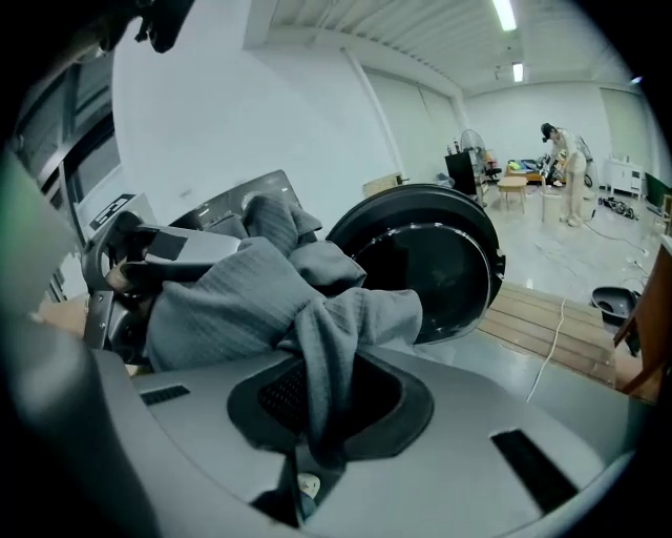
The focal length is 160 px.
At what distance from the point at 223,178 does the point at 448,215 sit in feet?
4.134

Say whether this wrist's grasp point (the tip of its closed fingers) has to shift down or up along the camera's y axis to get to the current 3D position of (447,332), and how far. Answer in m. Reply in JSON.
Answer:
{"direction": "down", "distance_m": 0.122}

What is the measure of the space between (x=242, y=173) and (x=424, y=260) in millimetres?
1220

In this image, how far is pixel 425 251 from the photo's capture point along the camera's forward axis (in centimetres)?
27.1

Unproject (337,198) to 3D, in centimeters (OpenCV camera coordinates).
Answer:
(1.8, -59.3, 132.5)

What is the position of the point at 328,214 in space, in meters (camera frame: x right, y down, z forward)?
(-0.063, -0.434, 1.316)

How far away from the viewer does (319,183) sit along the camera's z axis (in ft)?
3.988

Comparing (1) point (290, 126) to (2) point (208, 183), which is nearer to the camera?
(2) point (208, 183)

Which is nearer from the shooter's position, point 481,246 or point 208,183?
point 481,246

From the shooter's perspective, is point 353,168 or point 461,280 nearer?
point 461,280

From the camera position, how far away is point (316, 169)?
1.179m

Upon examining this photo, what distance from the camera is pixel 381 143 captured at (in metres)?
1.453

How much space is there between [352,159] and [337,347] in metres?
1.622

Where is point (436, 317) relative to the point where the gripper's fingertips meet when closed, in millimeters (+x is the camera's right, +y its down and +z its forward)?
(257, 77, 237)

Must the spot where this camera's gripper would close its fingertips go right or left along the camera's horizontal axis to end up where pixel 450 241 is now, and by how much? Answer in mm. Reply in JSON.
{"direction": "right", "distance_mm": 219}

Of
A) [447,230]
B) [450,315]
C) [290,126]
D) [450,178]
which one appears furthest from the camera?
[450,178]

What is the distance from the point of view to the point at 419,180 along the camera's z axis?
206.5 cm

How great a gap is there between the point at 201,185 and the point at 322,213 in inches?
36.94

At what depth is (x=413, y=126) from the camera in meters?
1.864

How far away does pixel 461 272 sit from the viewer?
0.896 feet

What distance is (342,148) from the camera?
1.246 m

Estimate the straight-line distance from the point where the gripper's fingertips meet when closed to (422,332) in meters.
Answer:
0.370

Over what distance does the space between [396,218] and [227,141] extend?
4.219 ft

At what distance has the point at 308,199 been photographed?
120.0 cm

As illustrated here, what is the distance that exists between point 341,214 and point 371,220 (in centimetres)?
116.5

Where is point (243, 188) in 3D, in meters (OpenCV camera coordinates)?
(-0.206, -0.171, 0.303)

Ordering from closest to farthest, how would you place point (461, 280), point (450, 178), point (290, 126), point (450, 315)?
point (461, 280) < point (450, 315) < point (290, 126) < point (450, 178)
